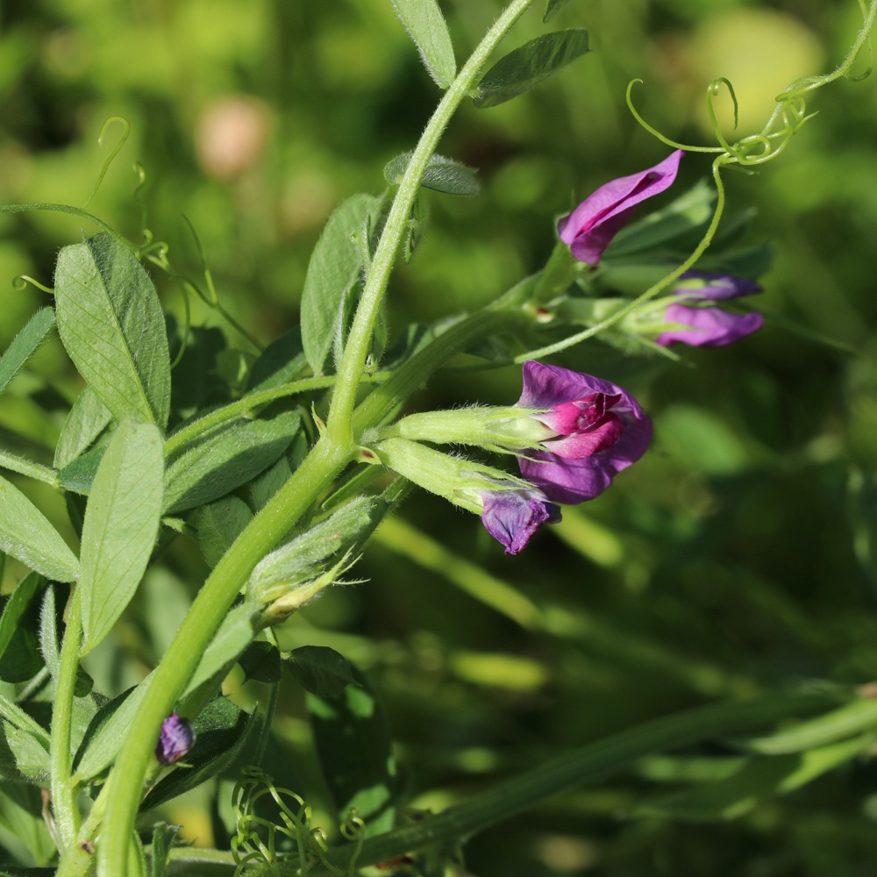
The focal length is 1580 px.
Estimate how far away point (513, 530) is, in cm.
14.5
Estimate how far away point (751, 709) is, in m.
0.204
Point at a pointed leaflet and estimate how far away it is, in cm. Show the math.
Location: (119, 526)
Edge pixels: (89, 651), (142, 424)
Size in pixels = √((142 − 89)² + (651 − 424)²) = 233 px
True size ≈ 2.1 cm
Distance = focal length × true size ÷ size in pixels = 1580 × 2.1 ÷ 233 = 14.2 cm
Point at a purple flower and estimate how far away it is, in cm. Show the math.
Location: (580, 432)
Edge pixels: (557, 366), (597, 494)
Size in pixels = √((597 − 557)² + (494 − 366)²) = 134 px
True size ≈ 1.3 cm
Distance = focal length × true size ÷ size in pixels = 1580 × 1.3 ÷ 134 = 15.3 cm
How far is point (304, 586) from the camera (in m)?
0.142
